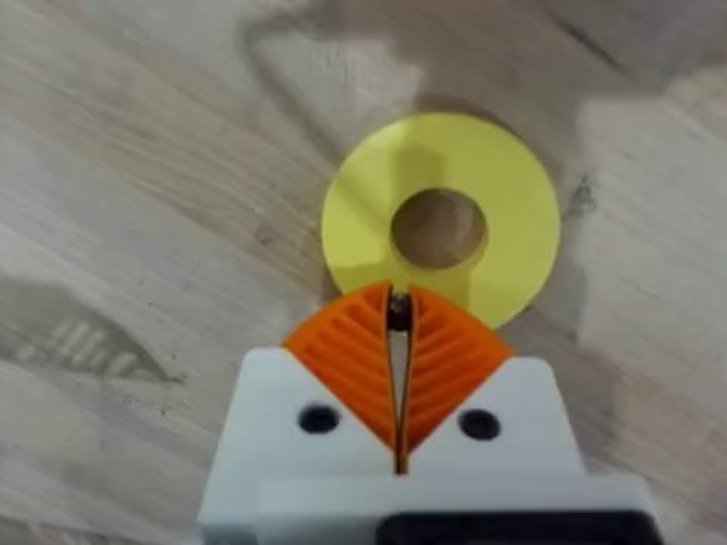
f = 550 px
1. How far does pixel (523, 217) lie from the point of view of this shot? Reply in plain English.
The image puts pixel (523, 217) at a depth of 19.9 cm.
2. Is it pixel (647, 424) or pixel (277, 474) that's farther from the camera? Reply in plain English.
Comparing pixel (277, 474) and pixel (647, 424), the more distant object is pixel (647, 424).
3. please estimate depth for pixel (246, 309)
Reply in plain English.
Looking through the camera, pixel (246, 309) is about 24.2 cm away.
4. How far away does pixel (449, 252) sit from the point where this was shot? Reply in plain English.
By my estimate, pixel (449, 252) is 22.0 cm from the camera.
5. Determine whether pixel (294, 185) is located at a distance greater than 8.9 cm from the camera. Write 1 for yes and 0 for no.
1
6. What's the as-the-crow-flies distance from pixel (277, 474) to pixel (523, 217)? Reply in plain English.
Pixel (277, 474) and pixel (523, 217) are 12.5 cm apart.
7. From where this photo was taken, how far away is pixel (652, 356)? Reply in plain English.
In camera coordinates, pixel (652, 356) has a depth of 23.2 cm.
